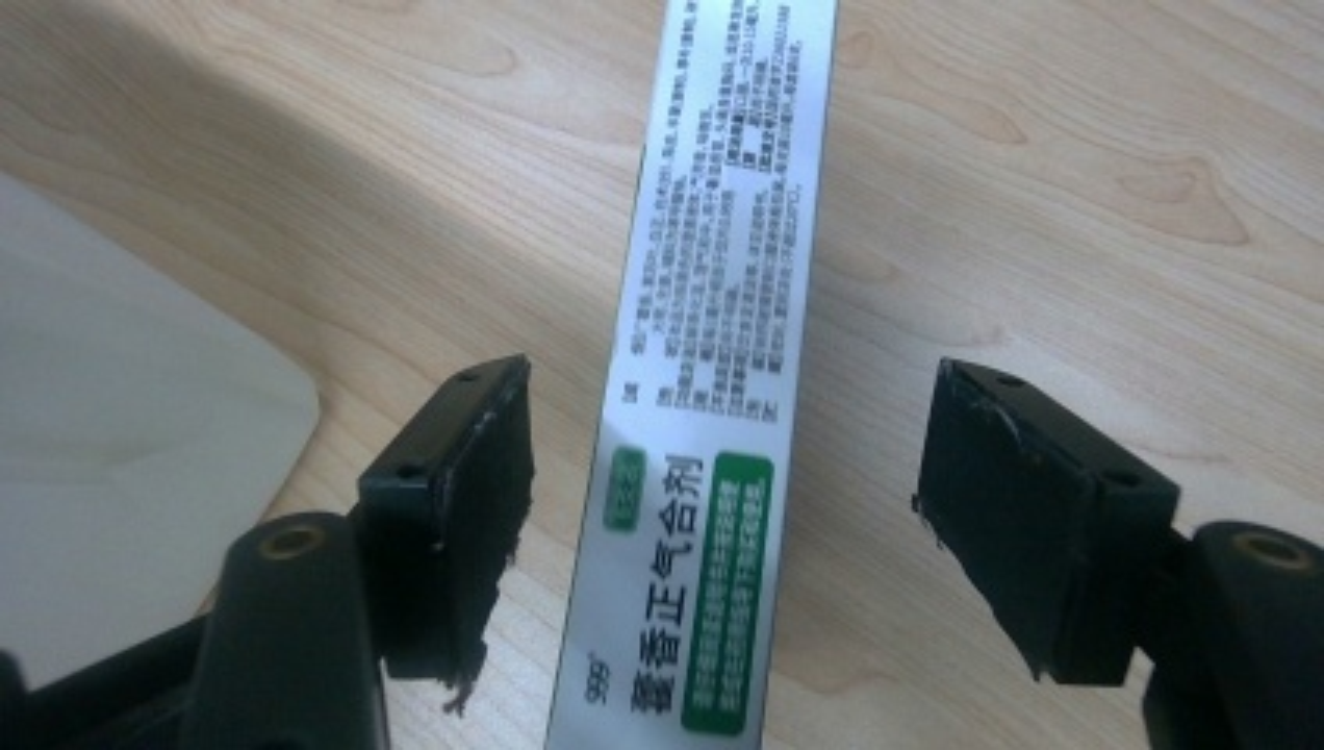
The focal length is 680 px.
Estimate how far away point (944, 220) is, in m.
0.196
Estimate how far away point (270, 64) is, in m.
0.215
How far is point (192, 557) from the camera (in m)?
0.163
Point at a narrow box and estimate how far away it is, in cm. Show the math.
Position in the image: (704, 389)
Edges: (610, 367), (797, 386)
Size in the image = sqrt((797 - 610)^2 + (386 - 367)^2) = 188 px
Physical size: about 2.6 cm
Depth = focal length * physical size / size in the image = 680 * 2.6 / 188 = 9.4 cm
